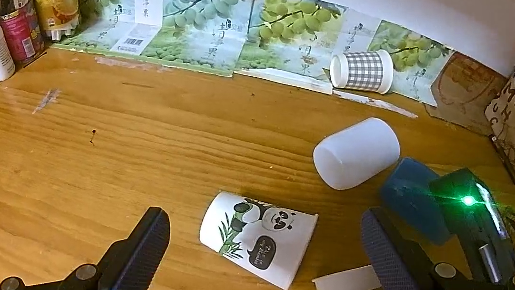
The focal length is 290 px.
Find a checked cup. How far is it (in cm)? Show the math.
Pixel: (362, 71)
Edges: (361, 51), (361, 91)
Size in pixels = 91 − 51 = 40 px
Actual size ≈ 6.0 cm
Depth = focal length × actual size / size in pixels = 290 × 6.0 / 40 = 43.5 cm
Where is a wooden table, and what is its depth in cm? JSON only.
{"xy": [95, 157], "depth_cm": 29.2}
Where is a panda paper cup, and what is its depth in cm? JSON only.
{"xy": [257, 239], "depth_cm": 21.0}
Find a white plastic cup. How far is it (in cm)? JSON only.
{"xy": [355, 152], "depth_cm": 29.5}
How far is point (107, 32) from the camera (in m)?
0.447
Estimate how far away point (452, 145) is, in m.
0.411
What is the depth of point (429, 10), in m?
0.386
